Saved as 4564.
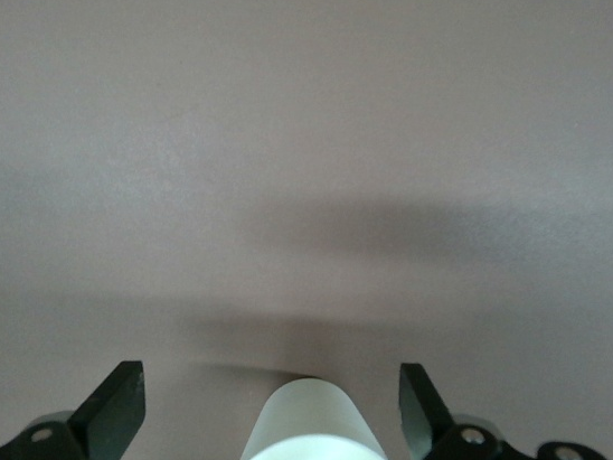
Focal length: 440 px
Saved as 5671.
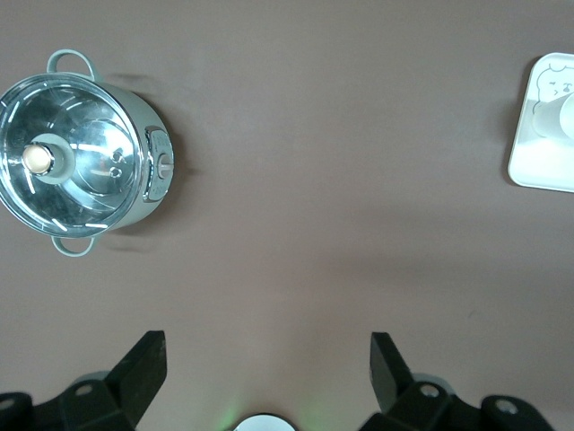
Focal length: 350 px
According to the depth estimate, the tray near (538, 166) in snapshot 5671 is 606 mm from the camera.
